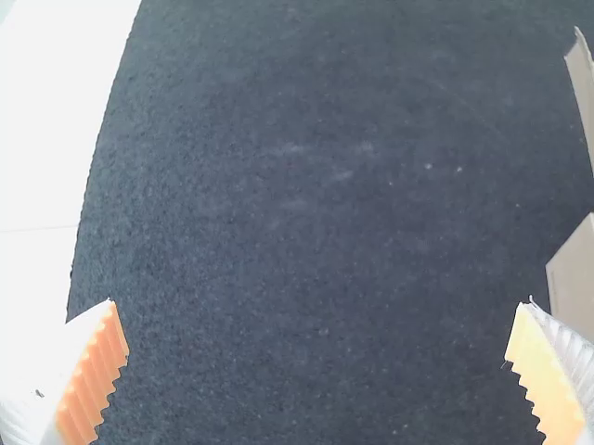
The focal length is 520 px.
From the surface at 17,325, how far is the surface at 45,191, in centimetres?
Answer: 13.2 cm.
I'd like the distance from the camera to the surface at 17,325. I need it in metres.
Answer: 0.356 m.
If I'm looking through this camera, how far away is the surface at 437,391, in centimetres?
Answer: 32.3 cm.
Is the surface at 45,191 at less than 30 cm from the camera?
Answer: No.
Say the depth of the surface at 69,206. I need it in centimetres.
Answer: 40.8 cm.
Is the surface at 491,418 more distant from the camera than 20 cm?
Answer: Yes.
